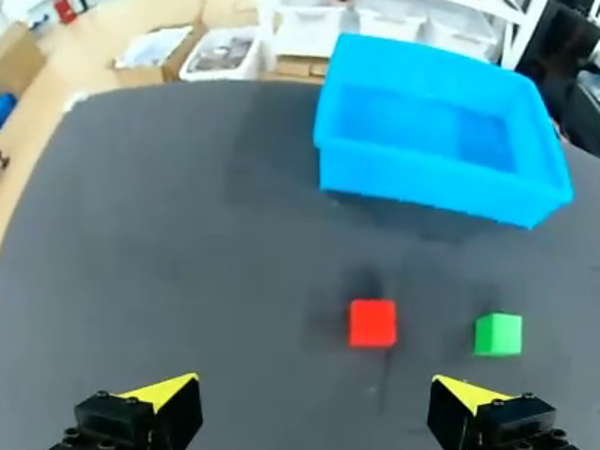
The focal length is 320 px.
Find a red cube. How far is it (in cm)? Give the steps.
Pixel: (372, 323)
Edges: (372, 299), (372, 348)
Apparent size = 348 − 299 = 49 px
True size ≈ 3.5 cm
Depth = focal length × true size ÷ apparent size = 320 × 3.5 ÷ 49 = 22.9 cm
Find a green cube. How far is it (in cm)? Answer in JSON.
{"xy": [497, 333], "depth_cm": 21.0}
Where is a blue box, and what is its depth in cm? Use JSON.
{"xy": [420, 182], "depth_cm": 24.3}
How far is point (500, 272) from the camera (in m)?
0.256
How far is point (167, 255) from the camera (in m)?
0.259
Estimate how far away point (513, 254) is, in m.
0.262
